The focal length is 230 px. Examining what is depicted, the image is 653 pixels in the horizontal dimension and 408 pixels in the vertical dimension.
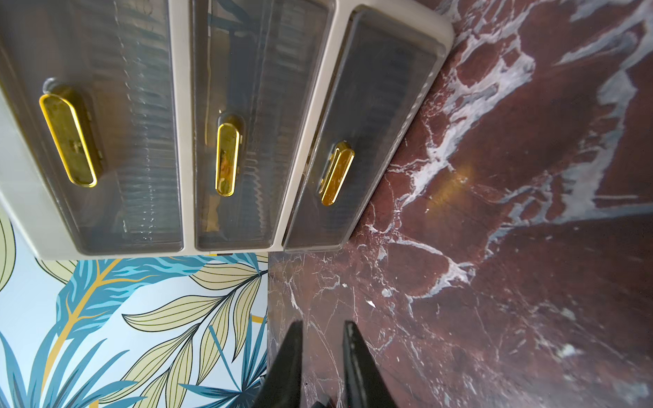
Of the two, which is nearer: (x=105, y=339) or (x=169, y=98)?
(x=169, y=98)

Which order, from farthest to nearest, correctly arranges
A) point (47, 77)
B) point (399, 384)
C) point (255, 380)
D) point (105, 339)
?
point (255, 380) → point (105, 339) → point (399, 384) → point (47, 77)

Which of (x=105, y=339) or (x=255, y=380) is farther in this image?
(x=255, y=380)

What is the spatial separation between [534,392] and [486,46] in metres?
0.17

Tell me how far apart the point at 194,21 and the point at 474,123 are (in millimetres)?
163

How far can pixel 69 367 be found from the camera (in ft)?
1.68

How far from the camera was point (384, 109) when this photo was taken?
0.552 ft

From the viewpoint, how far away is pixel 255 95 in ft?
0.45

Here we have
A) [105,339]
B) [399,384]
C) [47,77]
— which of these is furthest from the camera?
[105,339]

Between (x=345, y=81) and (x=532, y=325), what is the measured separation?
0.16 m

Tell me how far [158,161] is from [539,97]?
21.5 cm

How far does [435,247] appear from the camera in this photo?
0.17 metres

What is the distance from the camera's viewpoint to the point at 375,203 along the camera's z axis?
0.23 metres

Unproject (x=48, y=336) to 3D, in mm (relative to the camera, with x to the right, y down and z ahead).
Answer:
(-606, 270, 501)

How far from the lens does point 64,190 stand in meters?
0.14

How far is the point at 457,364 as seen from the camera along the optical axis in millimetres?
152

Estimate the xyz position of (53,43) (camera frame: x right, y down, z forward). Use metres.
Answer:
(-0.126, -0.069, 0.104)

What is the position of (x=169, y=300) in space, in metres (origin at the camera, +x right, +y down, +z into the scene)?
(-0.411, 0.235, 0.608)

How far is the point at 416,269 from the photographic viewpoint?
0.18 m

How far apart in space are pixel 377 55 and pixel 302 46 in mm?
46

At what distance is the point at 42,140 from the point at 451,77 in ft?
0.80

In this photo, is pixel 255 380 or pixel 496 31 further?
pixel 255 380

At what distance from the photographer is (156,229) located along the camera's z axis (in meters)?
0.18
